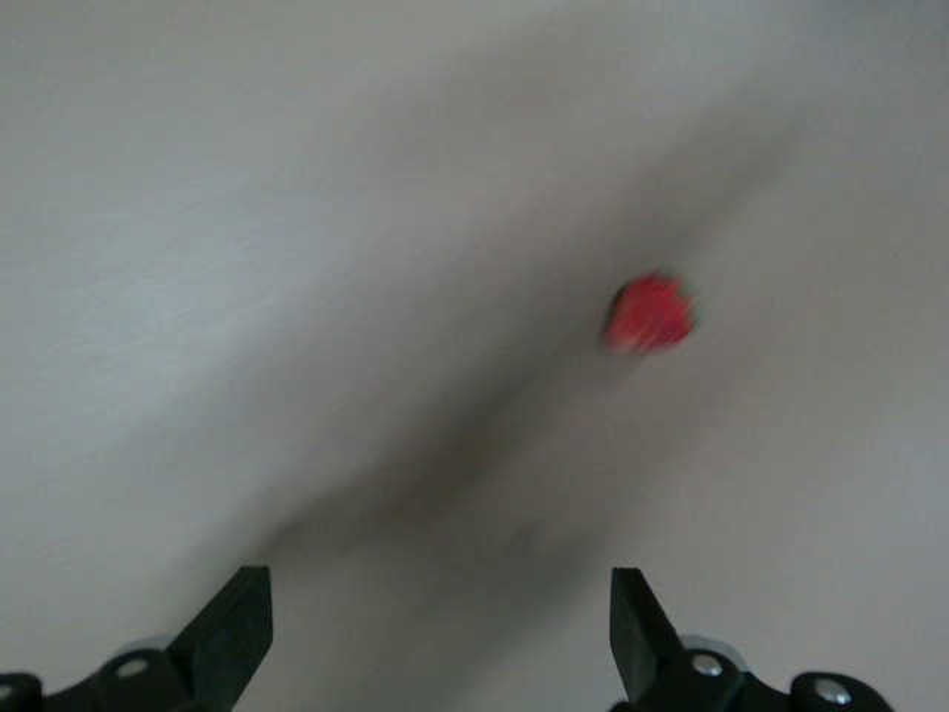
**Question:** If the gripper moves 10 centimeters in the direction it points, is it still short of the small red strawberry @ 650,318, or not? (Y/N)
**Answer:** N

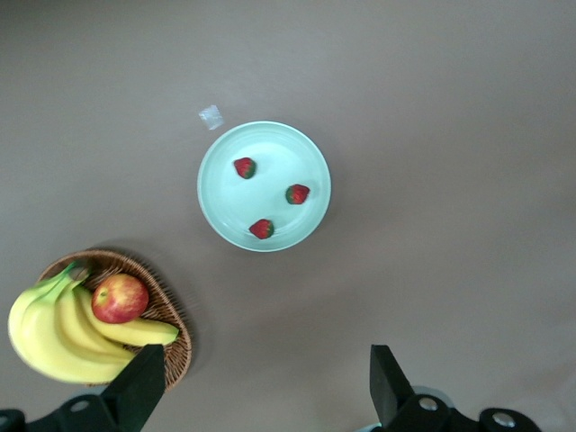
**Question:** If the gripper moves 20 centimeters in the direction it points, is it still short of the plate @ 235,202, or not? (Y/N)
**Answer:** Y

